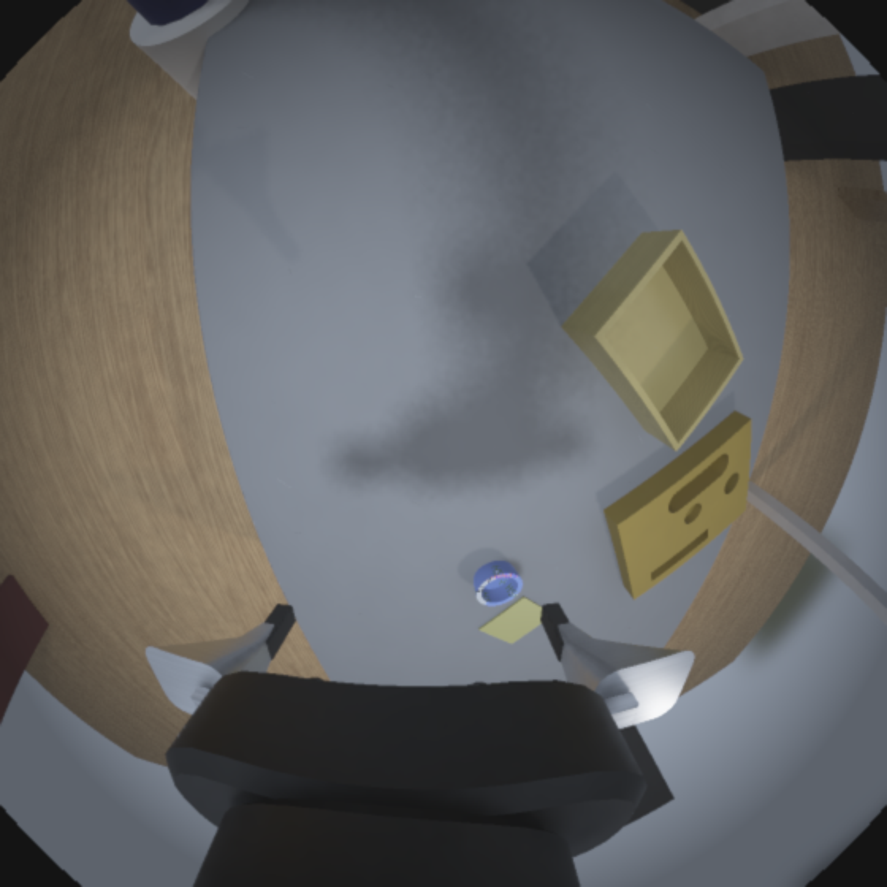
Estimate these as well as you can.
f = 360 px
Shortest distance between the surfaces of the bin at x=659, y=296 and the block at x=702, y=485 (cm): 5
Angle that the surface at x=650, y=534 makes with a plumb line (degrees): 90
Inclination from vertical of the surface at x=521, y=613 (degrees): 90
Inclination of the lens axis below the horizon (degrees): 63
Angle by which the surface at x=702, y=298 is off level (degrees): 89
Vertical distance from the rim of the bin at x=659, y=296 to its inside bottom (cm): 4
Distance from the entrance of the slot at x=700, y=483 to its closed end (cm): 2
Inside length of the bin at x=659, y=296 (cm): 11
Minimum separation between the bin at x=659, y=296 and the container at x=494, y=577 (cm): 16
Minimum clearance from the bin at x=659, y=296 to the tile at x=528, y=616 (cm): 19
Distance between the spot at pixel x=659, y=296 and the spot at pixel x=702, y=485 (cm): 19
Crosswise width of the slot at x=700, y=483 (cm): 3
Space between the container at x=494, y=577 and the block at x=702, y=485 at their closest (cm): 9
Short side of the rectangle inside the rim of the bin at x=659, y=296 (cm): 9
